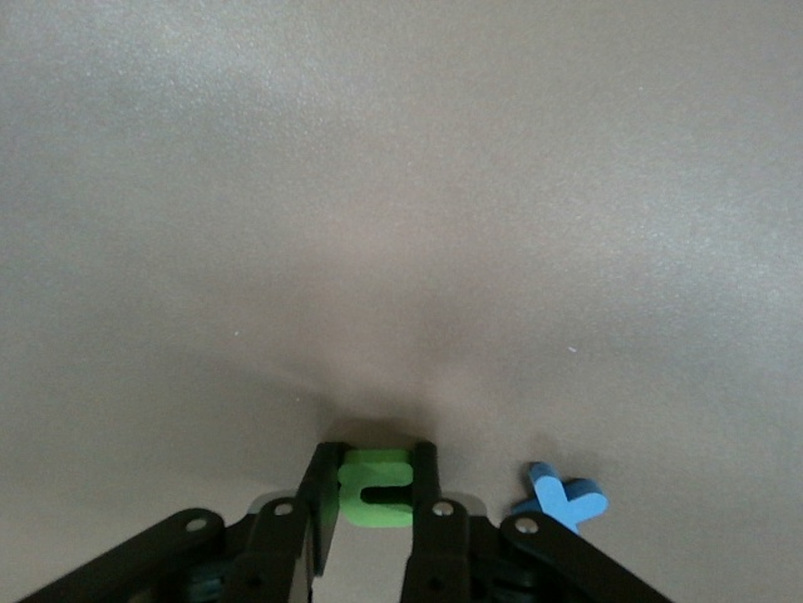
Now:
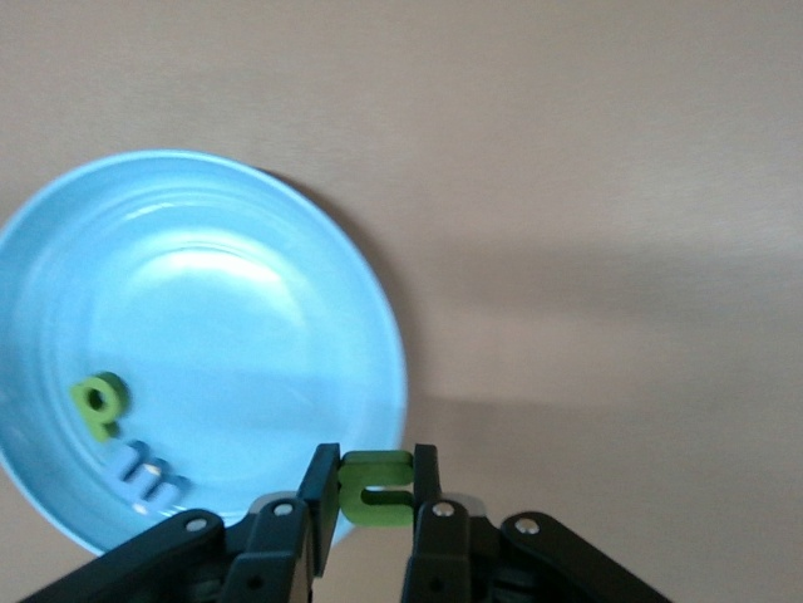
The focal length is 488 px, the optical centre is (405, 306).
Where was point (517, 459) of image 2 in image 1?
[37, 112]
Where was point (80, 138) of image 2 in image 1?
out of view
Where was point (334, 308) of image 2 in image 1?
out of view
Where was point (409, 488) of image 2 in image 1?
moved
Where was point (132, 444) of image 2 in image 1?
out of view
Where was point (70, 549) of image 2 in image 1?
out of view
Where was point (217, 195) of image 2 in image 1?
out of view
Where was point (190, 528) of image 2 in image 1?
on the gripper
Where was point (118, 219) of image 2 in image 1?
out of view
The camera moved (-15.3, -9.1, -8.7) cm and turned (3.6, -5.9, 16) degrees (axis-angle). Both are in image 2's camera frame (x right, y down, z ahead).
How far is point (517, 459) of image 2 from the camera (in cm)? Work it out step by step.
Same point in image 1: (37, 112)
Lens distortion: small
Corrected for the turn = (37, 112) rotated by (-3.6, 5.9, -16) degrees = (84, 251)
Disparity in x = 84 - 517 = -433 px
Pixels from centre = 84 - 405 = -321 px
Depth = (focal length · move right - pixels from centre · move ahead) / disparity = (488 · (-15.3) - (-321) · (-8.7)) / (-433) = (-7466.4 - 2792.7) / (-433) = -10259.1 / (-433) = 23.7 cm
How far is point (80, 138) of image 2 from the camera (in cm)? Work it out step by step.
Same point in image 1: out of view, so can't triangulate
Depth by eye ≈ 22.5 cm
